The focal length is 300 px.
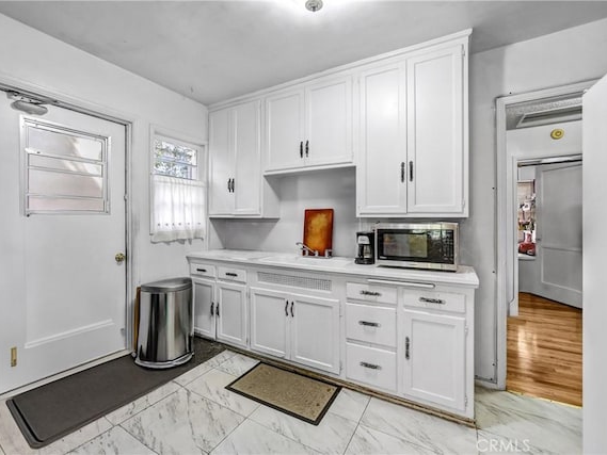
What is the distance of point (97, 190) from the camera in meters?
2.57

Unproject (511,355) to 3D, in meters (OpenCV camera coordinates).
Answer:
(1.99, 1.23, 2.96)

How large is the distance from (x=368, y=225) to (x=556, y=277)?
4024 millimetres

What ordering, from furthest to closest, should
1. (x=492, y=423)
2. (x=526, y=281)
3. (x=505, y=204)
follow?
(x=526, y=281), (x=505, y=204), (x=492, y=423)

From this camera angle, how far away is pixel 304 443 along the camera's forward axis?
1710mm

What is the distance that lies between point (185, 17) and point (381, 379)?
2829mm

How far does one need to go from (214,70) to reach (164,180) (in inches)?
46.0

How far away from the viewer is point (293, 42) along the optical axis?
2272 mm

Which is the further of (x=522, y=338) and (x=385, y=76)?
(x=522, y=338)

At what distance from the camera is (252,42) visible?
2.27 meters

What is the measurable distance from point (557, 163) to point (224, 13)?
5170mm

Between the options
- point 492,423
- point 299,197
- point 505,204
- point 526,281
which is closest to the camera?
point 492,423

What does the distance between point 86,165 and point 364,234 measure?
2399 mm

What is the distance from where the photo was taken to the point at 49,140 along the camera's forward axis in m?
2.26

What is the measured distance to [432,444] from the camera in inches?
67.9

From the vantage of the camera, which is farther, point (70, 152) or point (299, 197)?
point (299, 197)

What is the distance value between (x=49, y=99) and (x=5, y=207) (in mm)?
861

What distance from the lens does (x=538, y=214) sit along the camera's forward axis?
518 centimetres

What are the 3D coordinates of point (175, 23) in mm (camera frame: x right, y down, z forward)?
(-886, -1406, 2057)

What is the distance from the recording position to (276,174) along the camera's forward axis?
301cm

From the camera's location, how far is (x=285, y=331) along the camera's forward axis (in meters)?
2.57

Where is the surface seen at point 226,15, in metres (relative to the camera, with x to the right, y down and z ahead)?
(-0.51, -1.40, 1.97)
